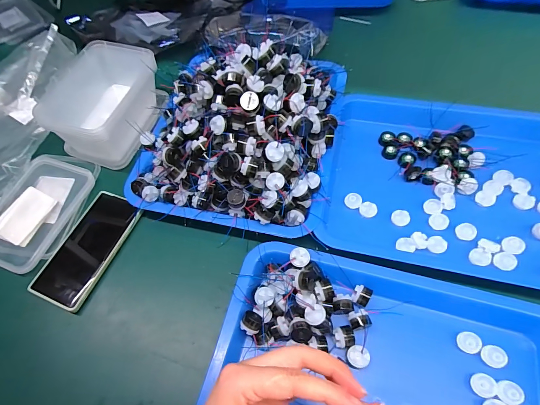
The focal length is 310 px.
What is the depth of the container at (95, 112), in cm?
47.7
